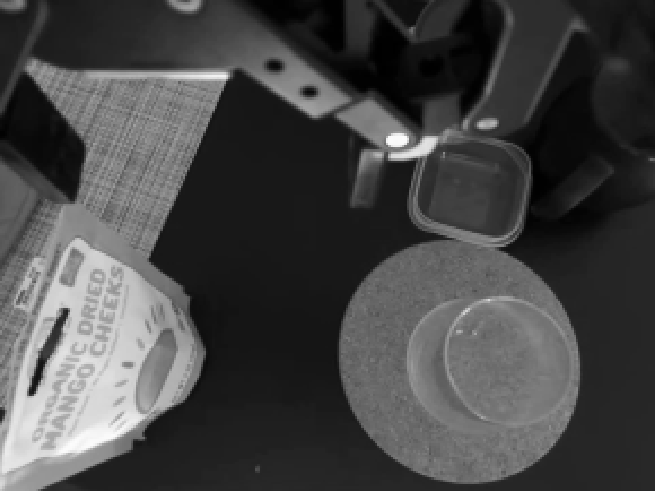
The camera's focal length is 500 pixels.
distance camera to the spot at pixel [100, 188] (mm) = 436
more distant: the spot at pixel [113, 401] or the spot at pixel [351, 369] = spot at pixel [351, 369]
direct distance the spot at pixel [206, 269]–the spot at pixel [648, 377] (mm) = 357
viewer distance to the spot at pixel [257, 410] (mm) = 387
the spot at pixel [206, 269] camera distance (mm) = 417
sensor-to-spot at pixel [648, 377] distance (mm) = 391
